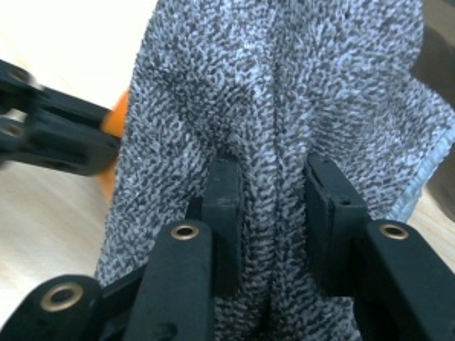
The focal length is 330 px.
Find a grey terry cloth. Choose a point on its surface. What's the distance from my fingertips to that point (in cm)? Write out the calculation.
Where the fingertips would meet: at (266, 176), depth ~ 11.2 cm
Grey terry cloth: at (274, 81), depth ~ 8.2 cm
Ahead = object depth - fingertip depth = 8.2 - 11.2 = -3.0 cm
Right of the fingertips ~ -0.1 cm
Down from the fingertips ~ -2.5 cm
Distance = sqrt(ahead**2 + right**2 + down**2) = sqrt((-3.0)**2 + (-0.1)**2 + (-2.5)**2) = 3.9 cm
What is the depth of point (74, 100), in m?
0.144
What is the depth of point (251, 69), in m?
0.080
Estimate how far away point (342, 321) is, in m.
0.084
